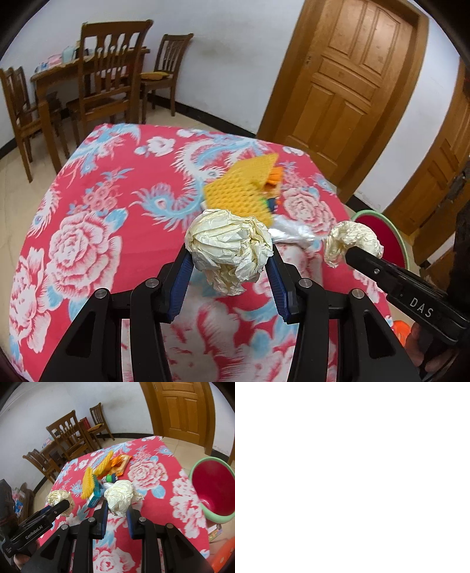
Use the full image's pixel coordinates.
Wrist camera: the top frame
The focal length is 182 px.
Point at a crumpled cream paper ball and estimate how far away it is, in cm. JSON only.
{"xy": [229, 247], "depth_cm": 9.2}
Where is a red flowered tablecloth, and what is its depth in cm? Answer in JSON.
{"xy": [88, 235], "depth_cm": 16.8}
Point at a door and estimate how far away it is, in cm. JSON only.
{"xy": [347, 85], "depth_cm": 101.9}
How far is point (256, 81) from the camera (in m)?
1.237
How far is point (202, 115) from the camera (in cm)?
166.6
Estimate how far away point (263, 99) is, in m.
1.302
